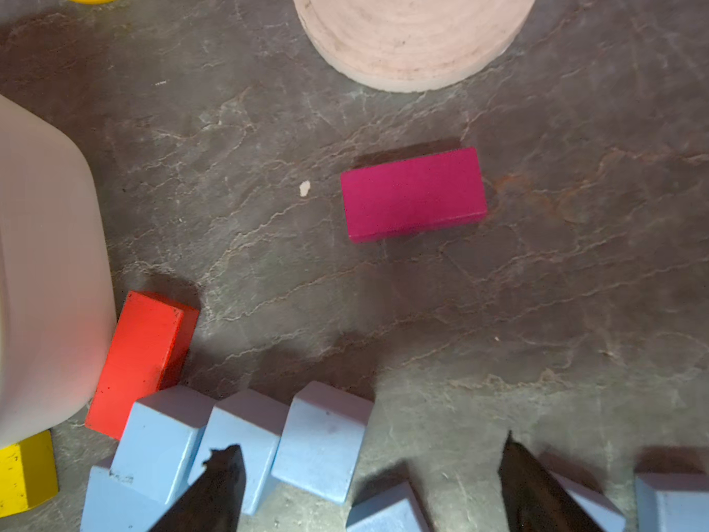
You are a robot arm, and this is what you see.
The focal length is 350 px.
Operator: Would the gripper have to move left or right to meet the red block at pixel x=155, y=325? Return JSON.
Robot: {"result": "left"}
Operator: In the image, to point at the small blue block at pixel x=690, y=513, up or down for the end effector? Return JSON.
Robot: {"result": "down"}
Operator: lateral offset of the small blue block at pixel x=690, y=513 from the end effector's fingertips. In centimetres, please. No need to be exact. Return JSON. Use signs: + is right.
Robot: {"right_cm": 12}
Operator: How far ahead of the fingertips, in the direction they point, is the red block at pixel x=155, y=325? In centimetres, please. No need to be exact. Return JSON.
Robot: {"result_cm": 7}
